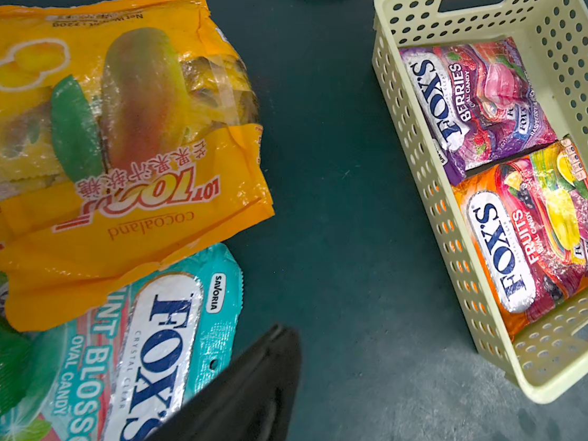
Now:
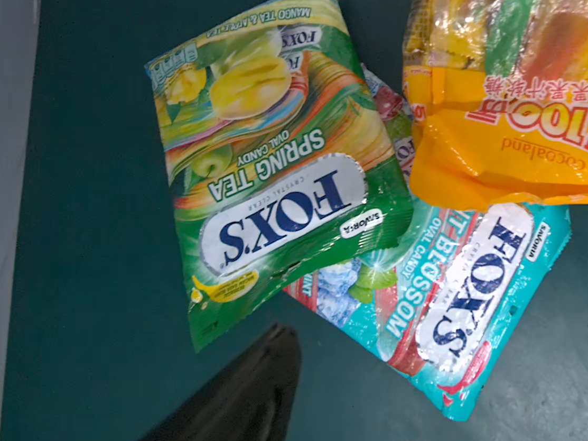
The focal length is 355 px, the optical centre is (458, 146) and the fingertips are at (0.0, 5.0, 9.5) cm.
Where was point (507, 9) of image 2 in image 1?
[63, 120]
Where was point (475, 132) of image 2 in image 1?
[72, 239]
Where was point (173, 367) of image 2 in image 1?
out of view
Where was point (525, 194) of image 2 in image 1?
[143, 266]
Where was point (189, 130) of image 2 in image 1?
out of view
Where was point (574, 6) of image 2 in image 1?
[137, 95]
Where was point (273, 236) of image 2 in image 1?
out of view
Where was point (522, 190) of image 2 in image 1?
[138, 264]
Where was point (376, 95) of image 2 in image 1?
out of view
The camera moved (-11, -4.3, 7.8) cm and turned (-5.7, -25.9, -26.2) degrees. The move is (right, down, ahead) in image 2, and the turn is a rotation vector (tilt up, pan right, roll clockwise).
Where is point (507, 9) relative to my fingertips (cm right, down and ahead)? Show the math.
In image 1: (63, 120)
Lens distortion: small
With the camera's turn undone = (63, 120) rotated by (5.7, 25.9, 26.2) degrees = (346, -3)
Parallax in x = 346 − 507 = -161 px
Pixels from centre = 346 − 458 = -112 px
Depth = (focal length × move right − pixels from centre × move ahead) ÷ parallax = (355 × (-11) − (-112) × 7.8) ÷ (-161) = (-3905 − (-873.6)) ÷ (-161) = -3031.4 ÷ (-161) = 18.8 cm
Right of the camera ≈ 2.6 cm
Down from the camera ≈ -6.8 cm
Offset = (right, down, depth) − fingertips = (2.6, -6.8, 18.8) − (0.0, 5.0, 9.5) = (2.6, -11.8, 9.3) cm
Between the fingers? no
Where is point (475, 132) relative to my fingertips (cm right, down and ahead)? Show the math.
In image 1: (72, 239)
Lens distortion: small
With the camera's turn undone = (72, 239) rotated by (5.7, 25.9, 26.2) degrees = (321, 83)
Parallax in x = 321 − 475 = -154 px
Pixels from centre = 321 − 458 = -137 px
Depth = (focal length × move right − pixels from centre × move ahead) ÷ parallax = (355 × (-11) − (-137) × 7.8) ÷ (-154) = (-3905 − (-1068.6)) ÷ (-154) = -2836.4 ÷ (-154) = 18.4 cm
Right of the camera = (x − centre x) × depth ÷ focal length = (475 − 458) × 18.4 ÷ 355 = 0.9 cm
Down from the camera = (y − centre y) × depth ÷ focal length = (132 − 146) × 18.4 ÷ 355 = -0.7 cm
Offset = (right, down, depth) − fingertips = (0.9, -0.7, 18.4) − (0.0, 5.0, 9.5) = (0.9, -5.7, 8.9) cm
Between the fingers? no
